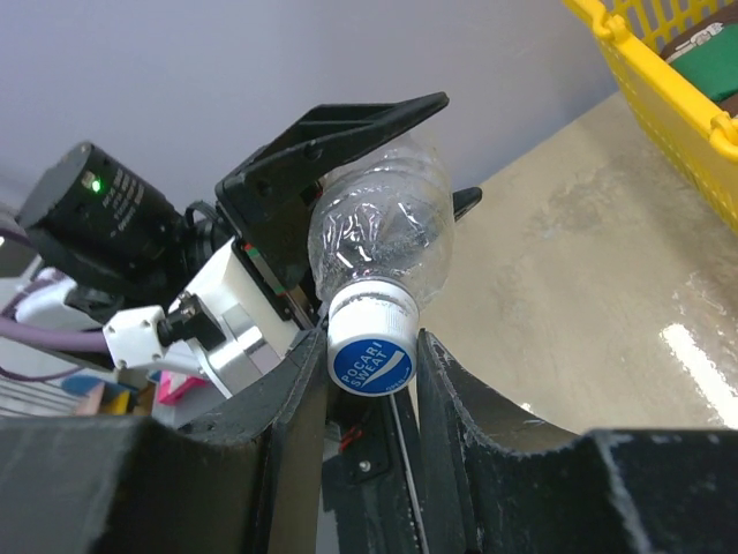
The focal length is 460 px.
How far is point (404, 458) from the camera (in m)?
0.569
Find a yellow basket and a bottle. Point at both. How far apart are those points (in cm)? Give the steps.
Yellow basket: at (708, 127), depth ≈ 27.4 cm
Bottle: at (381, 239), depth ≈ 17.4 cm
Gap across the image ≈ 21.6 cm
Depth gap = 27.4 − 17.4 = 10.0 cm
Straight-line distance = √(gap across the image² + depth gap²) = √(21.6² + 10.0²) = 23.8 cm
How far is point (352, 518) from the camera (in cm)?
56.6
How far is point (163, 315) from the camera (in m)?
0.175
